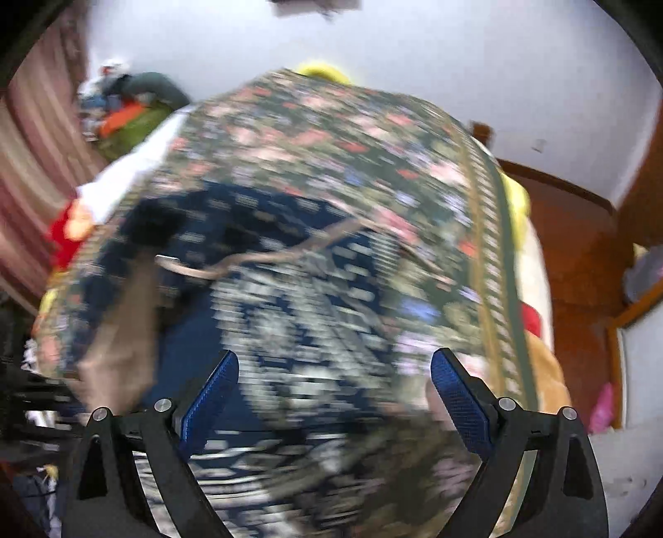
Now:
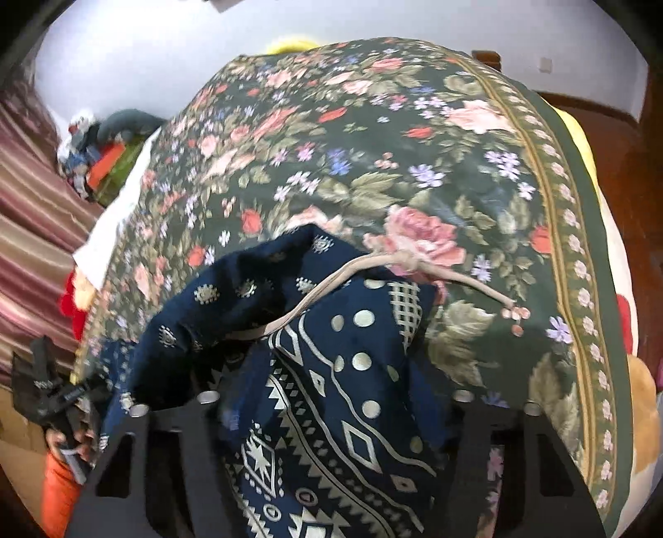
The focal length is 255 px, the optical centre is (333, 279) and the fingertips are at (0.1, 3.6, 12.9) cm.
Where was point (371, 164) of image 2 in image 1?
[374, 184]
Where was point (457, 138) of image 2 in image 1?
[430, 183]
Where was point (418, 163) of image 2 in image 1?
[402, 191]
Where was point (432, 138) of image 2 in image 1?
[415, 179]
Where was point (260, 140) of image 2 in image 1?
[298, 146]
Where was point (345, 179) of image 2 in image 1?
[357, 187]
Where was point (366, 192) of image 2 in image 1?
[368, 197]
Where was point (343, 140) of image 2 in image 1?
[358, 165]
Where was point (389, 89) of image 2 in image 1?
[396, 140]
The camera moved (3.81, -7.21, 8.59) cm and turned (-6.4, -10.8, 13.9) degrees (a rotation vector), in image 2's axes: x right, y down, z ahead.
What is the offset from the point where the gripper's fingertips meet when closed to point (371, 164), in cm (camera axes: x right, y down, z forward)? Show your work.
Match in image 1: (374, 184)
Lens distortion: small
With the camera's turn undone = (374, 184) rotated by (6.4, 10.8, -13.9) degrees = (398, 131)
Shift in y = 131 − 164 = -33 px
Pixels from centre = 131 − 279 = -148 px
Depth = (focal length × move down − pixels from centre × move ahead) / shift = (255 × (-7.21) − (-148) × 8.59) / (-33) = (-1838.55 − (-1271.32)) / (-33) = -567.23 / (-33) = 17.2 cm
Right of the camera ≈ 2.7 cm
Down from the camera ≈ -8.5 cm
From the fingertips = (right, down, depth) − fingertips = (2.7, -8.5, 17.2) − (0.1, 3.6, 12.9) = (2.6, -12.1, 4.3) cm
Would closing now pinch that exact spot? no
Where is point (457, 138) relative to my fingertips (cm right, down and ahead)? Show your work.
Match in image 1: (430, 183)
Lens distortion: too large to triangulate
Estimated depth ≈ 15.6 cm
Right of the camera ≈ 9.4 cm
Down from the camera ≈ -10.7 cm
From the fingertips = (right, down, depth) − fingertips = (9.4, -10.7, 15.6) − (0.1, 3.6, 12.9) = (9.3, -14.3, 2.7) cm
Would closing now pinch that exact spot? no
